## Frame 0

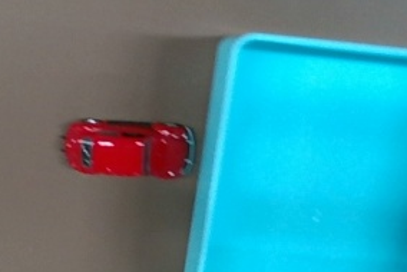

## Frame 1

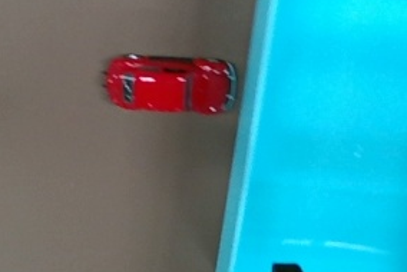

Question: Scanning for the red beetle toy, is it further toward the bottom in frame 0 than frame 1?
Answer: yes

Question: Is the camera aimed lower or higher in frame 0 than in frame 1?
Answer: higher

